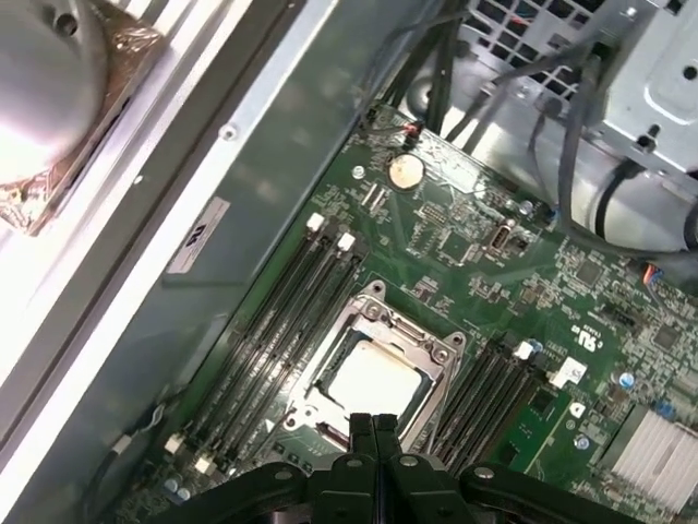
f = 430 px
est. distance the spot at pixel (485,116) to the small round battery at (405,168) (inches):
2.7
the spot at pixel (108,346) distance from the spot at pixel (286,293) (inches):
5.9
the spot at pixel (108,346) vs the spot at pixel (485,116) closest:
spot at pixel (108,346)
distance the spot at pixel (441,426) to the spot at pixel (371,90) (inches):
7.8
measured depth of the spot at pixel (624,180) (inches):
10.5
lens-to-spot at pixel (441,426) distance (inches):
9.8
